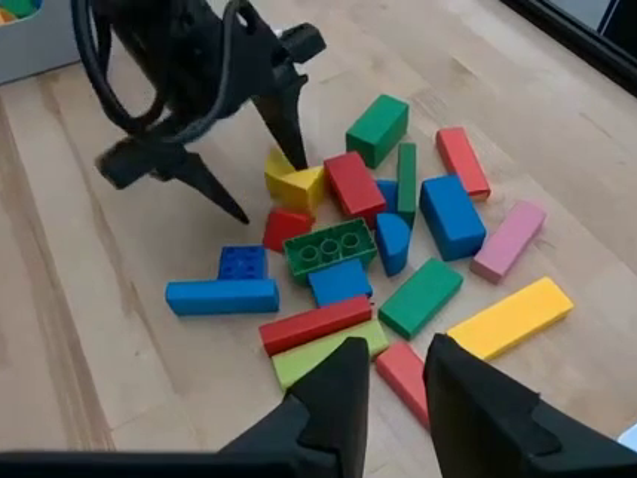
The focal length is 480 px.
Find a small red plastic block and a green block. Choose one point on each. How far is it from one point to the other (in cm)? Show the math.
Small red plastic block: at (355, 186), depth ~ 37.6 cm
Green block: at (423, 294), depth ~ 34.2 cm
Offset in the image plane ~ 9.6 cm
Depth offset = 37.6 - 34.2 = 3.4 cm
Distance = sqrt(offset in the image plane**2 + depth offset**2) = sqrt(9.6**2 + 3.4**2) = 10.2 cm
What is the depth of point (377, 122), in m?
0.414
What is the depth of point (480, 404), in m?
0.072
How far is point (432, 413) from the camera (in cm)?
9.8
